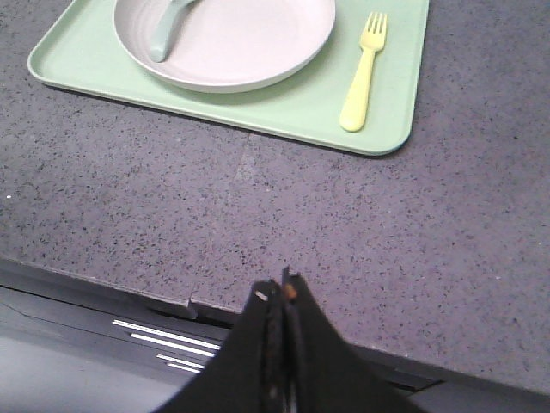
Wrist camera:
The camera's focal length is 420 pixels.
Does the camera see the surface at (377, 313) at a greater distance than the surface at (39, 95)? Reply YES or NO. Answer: NO.
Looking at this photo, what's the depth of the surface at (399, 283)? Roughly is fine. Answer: About 31 cm.
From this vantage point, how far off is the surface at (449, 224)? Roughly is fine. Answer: About 34 cm.
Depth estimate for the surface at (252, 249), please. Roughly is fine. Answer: About 33 cm.
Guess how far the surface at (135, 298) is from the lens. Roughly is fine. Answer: About 32 cm.
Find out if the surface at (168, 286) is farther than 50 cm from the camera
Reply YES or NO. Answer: NO.
